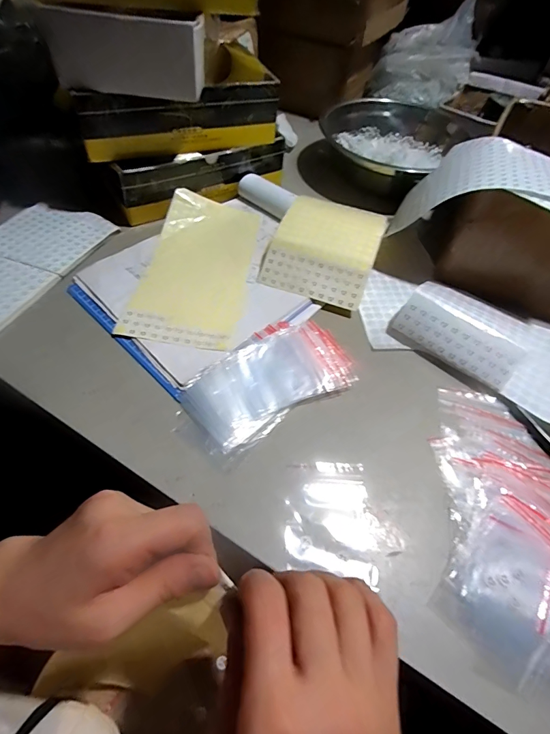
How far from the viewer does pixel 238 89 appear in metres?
0.450

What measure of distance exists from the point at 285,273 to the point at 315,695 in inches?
14.95

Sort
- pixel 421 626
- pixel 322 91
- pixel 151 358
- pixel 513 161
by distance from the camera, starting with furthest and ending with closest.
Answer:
pixel 322 91
pixel 513 161
pixel 151 358
pixel 421 626

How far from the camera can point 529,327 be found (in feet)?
1.436

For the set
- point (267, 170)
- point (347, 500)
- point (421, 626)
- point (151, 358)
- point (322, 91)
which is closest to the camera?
point (421, 626)

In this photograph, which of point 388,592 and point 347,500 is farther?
point 347,500

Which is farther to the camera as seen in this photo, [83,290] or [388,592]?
[83,290]

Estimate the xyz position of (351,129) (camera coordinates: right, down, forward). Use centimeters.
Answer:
(13.0, -41.1, 64.8)

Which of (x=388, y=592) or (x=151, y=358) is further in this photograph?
(x=151, y=358)

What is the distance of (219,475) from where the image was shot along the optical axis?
1.072 ft

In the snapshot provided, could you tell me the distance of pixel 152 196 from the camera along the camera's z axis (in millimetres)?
484

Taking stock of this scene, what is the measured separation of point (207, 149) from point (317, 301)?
249 mm

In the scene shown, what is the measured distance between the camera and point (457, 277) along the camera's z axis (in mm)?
486

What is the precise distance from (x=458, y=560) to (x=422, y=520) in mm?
35

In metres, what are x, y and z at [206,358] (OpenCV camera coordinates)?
(-0.071, -0.009, 0.383)

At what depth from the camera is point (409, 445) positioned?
358mm

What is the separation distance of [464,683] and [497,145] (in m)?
0.528

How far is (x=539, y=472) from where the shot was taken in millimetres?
351

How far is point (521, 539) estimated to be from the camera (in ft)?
1.031

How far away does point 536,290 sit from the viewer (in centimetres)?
46.2

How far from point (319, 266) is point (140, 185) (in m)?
0.249

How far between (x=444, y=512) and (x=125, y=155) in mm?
517

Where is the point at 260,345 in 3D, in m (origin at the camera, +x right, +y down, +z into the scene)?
(-0.017, -0.023, 0.393)
